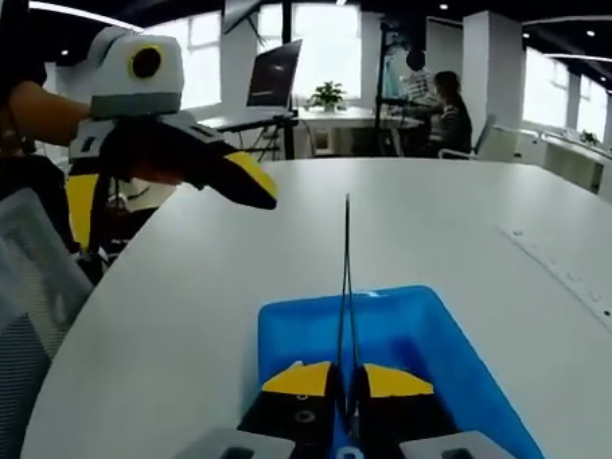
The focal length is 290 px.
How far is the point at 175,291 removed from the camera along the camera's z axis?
0.280 m

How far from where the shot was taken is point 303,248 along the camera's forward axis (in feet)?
1.143

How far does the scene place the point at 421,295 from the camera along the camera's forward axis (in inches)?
7.30

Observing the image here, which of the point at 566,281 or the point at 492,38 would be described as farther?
the point at 492,38

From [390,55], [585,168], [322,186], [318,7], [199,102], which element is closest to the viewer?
[322,186]

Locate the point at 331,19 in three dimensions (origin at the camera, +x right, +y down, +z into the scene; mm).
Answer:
(260, -3323, 3600)

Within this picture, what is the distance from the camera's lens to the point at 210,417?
154 mm

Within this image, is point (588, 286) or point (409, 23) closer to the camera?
point (588, 286)

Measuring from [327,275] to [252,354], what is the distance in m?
0.123

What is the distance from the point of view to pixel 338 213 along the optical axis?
0.437 m

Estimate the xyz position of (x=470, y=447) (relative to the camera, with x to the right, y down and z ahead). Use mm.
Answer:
(36, 52, 44)

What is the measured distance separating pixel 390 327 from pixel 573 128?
6768mm

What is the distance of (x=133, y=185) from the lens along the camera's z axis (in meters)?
2.892

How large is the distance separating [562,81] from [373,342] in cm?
655.2

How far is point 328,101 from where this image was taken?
3065 mm

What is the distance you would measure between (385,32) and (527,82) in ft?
12.967

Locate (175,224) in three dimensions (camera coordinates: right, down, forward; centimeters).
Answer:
(-21.5, -1.0, 43.3)

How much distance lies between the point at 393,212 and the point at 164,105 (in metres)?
0.361

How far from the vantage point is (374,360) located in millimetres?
191

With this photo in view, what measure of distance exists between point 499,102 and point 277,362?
456.3 cm

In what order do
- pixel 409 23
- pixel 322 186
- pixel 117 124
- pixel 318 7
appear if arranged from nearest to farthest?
pixel 117 124 < pixel 322 186 < pixel 409 23 < pixel 318 7

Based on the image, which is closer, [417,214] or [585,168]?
[417,214]

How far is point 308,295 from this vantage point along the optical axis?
26.8cm
